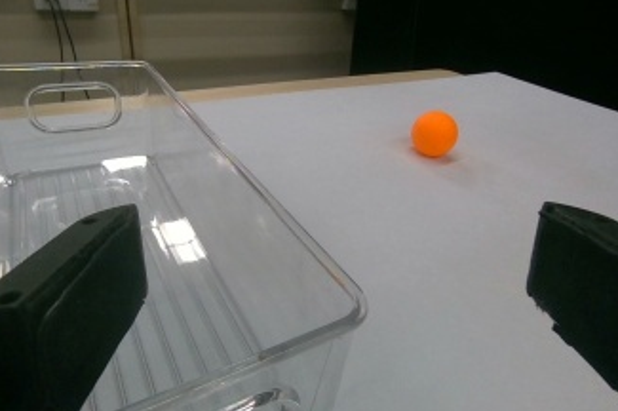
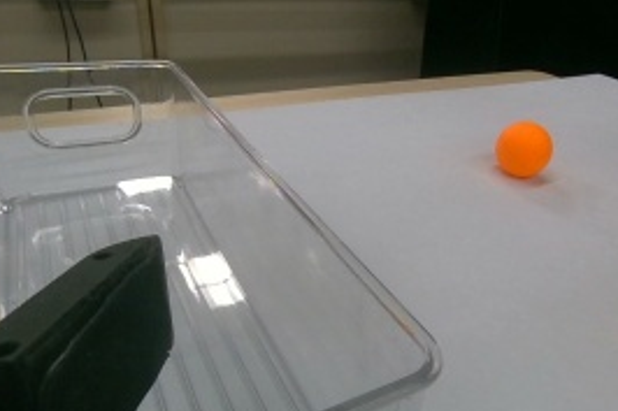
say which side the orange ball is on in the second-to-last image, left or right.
Right.

